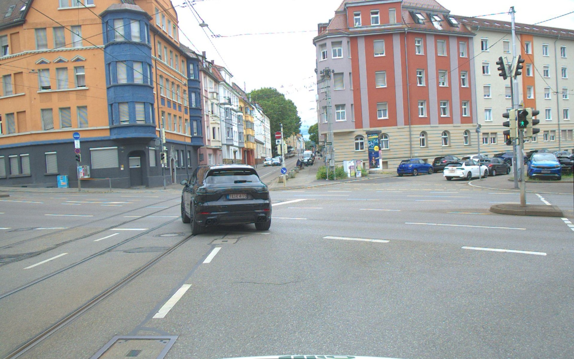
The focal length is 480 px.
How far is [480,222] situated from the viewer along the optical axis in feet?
43.5

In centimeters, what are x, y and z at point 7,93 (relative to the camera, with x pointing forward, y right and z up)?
(4391, -2590, 721)

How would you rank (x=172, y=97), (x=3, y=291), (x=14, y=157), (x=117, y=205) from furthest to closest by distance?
(x=172, y=97), (x=14, y=157), (x=117, y=205), (x=3, y=291)

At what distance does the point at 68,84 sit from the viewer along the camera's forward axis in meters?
42.2

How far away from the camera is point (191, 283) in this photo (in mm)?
6902

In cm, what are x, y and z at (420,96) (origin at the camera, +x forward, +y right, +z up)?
(5386, 1439, 851)

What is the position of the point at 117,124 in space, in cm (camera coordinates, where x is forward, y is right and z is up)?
(4084, -1473, 416)

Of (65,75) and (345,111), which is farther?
(345,111)

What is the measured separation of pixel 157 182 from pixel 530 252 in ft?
131

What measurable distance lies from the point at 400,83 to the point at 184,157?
83.9ft

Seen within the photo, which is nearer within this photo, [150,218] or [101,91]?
[150,218]

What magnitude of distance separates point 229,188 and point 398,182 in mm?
25348

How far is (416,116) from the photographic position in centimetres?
5369

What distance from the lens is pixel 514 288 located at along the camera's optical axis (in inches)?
259

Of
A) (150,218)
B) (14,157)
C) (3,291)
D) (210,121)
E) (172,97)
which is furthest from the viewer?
(210,121)

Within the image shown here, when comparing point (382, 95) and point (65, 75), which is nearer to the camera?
point (65, 75)

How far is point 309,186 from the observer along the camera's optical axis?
31.6m

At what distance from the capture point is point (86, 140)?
1656 inches

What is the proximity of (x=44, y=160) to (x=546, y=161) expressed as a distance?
130 ft

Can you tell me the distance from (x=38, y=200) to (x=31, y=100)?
19.8 metres

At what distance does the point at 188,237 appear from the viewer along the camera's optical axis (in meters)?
11.7

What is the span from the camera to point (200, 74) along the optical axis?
65.9 meters

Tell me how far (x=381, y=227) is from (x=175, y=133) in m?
42.4
